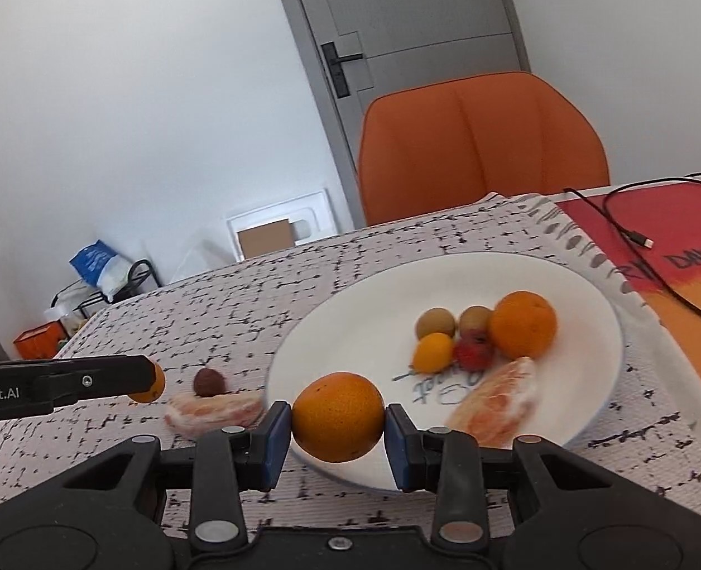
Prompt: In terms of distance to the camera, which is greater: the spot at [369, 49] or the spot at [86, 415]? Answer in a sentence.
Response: That would be the spot at [369, 49].

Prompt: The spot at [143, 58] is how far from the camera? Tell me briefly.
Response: Roughly 147.3 centimeters from the viewpoint.

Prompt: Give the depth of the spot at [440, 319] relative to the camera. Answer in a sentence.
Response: The spot at [440, 319] sits about 26.5 centimeters away.

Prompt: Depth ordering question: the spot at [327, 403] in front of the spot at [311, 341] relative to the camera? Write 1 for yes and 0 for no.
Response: 1

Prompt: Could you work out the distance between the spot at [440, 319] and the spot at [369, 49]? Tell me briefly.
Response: About 153.4 centimeters apart.

